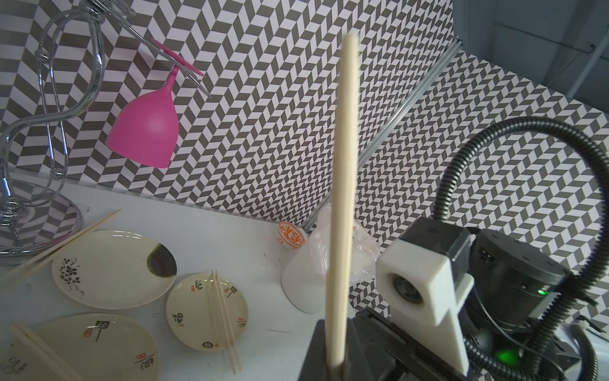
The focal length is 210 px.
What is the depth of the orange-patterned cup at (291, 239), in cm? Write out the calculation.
Real size ~ 9.7 cm
Edge pixels: (291, 223), (291, 250)
Size in pixels = 250 - 223 = 27 px
Depth = focal length * real size / size in pixels = 210 * 9.7 / 27 = 75.4 cm
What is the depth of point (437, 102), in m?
0.787
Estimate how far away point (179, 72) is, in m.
0.411
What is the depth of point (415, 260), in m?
0.101
